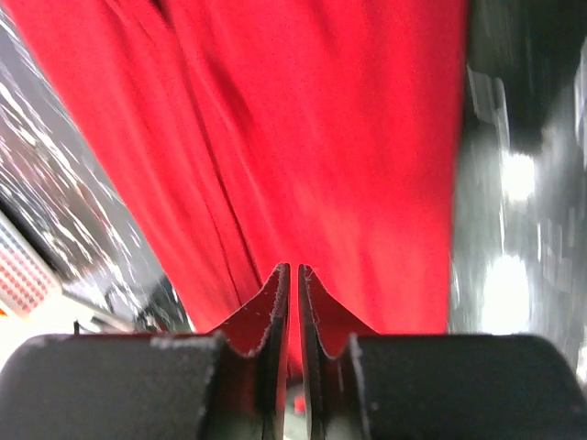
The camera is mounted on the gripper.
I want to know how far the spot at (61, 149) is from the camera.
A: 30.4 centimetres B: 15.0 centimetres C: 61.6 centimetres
A
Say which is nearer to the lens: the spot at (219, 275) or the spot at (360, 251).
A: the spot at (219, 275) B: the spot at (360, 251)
B
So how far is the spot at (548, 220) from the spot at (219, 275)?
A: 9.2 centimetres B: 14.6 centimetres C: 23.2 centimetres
C
